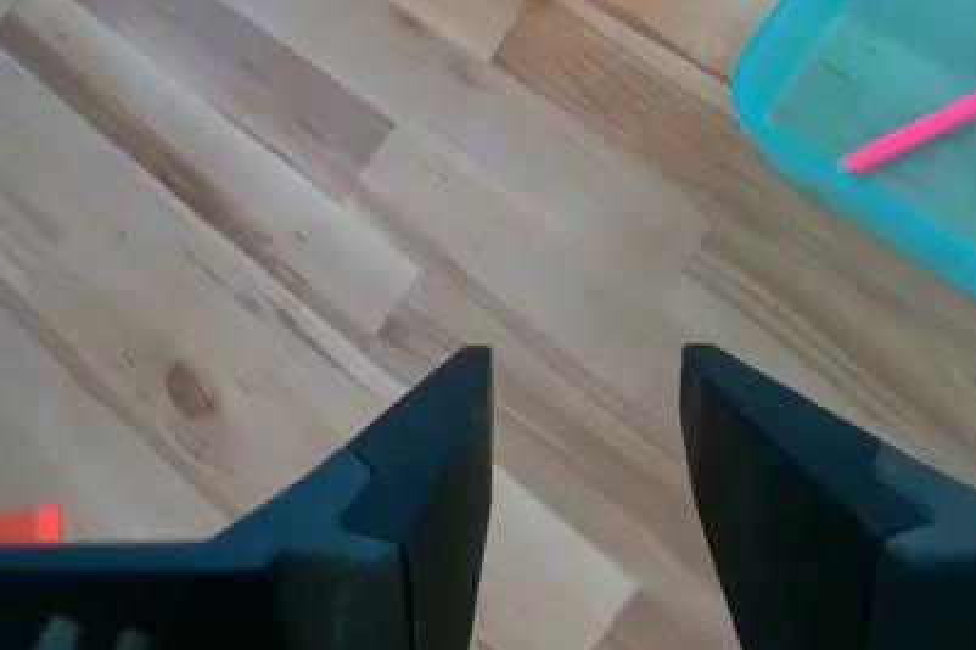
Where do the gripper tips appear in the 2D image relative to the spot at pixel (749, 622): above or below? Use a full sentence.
The gripper tips appear above the spot at pixel (749, 622) in the 2D image.

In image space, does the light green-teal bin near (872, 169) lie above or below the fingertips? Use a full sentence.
In the photo, the light green-teal bin near (872, 169) is above the fingertips.

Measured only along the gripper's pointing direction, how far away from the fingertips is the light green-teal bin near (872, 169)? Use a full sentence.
Looking down the gripper's axis, the fingertips are behind the light green-teal bin near (872, 169) by 19.4 cm.

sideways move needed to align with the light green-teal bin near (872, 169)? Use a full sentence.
Measured sideways from the fingers, the position of the light green-teal bin near (872, 169) is 12.2 cm to the right.

